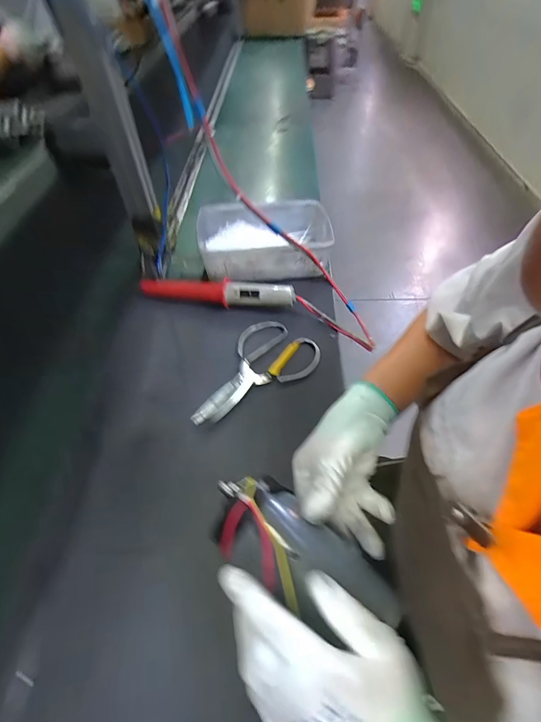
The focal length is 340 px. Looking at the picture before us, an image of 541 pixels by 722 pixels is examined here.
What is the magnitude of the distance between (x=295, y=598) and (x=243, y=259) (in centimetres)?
47.7

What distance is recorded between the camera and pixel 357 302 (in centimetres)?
171.5

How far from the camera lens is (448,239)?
216.5cm

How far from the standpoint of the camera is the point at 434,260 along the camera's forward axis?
2138 millimetres

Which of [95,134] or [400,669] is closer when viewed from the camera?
[400,669]

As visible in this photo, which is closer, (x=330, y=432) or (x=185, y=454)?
(x=330, y=432)

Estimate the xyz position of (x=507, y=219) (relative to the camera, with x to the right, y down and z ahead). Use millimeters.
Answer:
(1402, -825, 2100)

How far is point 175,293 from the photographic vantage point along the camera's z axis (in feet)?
1.896

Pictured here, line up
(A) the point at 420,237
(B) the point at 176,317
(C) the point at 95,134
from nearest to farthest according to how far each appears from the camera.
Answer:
1. (B) the point at 176,317
2. (C) the point at 95,134
3. (A) the point at 420,237

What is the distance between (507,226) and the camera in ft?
6.877

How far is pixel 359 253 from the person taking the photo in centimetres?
222.6

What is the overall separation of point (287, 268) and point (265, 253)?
52 mm

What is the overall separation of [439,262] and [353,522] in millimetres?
2153

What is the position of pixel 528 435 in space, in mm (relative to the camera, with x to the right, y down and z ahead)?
(137, 40, 177)

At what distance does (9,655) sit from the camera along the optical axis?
0.915 ft

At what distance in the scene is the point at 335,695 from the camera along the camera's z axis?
186 mm

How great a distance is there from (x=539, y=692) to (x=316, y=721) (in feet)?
0.409

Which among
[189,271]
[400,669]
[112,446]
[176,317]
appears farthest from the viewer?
[189,271]

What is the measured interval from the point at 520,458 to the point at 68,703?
38.3 centimetres

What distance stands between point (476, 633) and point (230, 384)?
352mm

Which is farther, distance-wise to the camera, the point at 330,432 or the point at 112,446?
the point at 112,446

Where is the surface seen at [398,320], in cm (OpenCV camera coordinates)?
(61.7, -18.7, 166.7)

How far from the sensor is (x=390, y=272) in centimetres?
224.1
